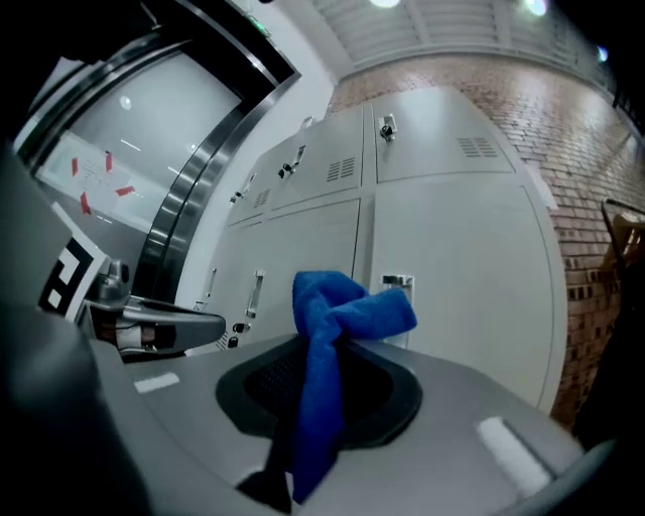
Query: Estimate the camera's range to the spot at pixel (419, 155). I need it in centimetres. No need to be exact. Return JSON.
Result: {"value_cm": 23}
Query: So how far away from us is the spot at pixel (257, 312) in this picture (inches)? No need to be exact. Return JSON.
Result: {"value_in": 12}
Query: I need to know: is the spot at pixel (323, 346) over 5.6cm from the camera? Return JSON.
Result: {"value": true}
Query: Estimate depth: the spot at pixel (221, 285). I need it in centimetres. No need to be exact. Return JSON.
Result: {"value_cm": 43}
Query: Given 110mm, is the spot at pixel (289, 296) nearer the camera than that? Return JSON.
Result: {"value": false}
